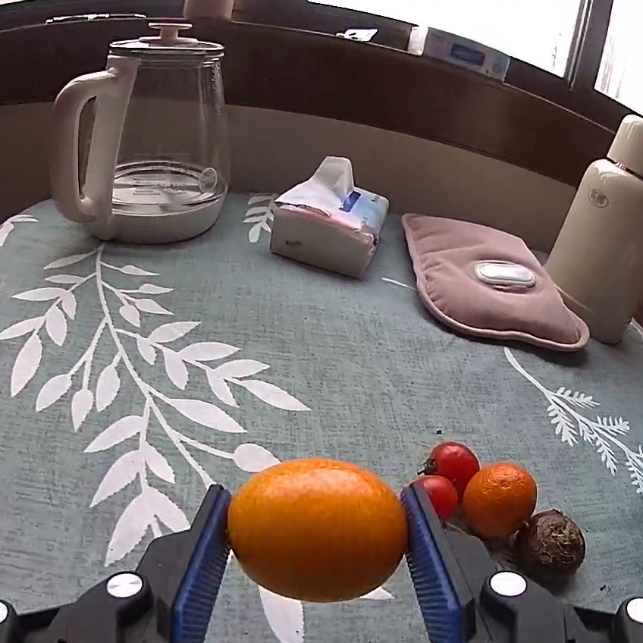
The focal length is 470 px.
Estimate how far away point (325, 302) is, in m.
0.36
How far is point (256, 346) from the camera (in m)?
0.31
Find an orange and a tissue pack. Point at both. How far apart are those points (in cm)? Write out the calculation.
Orange: at (314, 527), depth ~ 10.0 cm
Tissue pack: at (327, 223), depth ~ 40.0 cm
Difference in the image plane ~ 16.9 cm
Depth difference = 40.0 - 10.0 = 30.0 cm
Total distance = sqrt(difference in the image plane**2 + depth difference**2) = sqrt(16.9**2 + 30.0**2) = 34.4 cm
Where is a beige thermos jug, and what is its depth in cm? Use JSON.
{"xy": [622, 223], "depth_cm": 38.2}
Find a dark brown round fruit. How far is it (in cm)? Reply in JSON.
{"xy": [550, 547], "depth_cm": 20.4}
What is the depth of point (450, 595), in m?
0.07
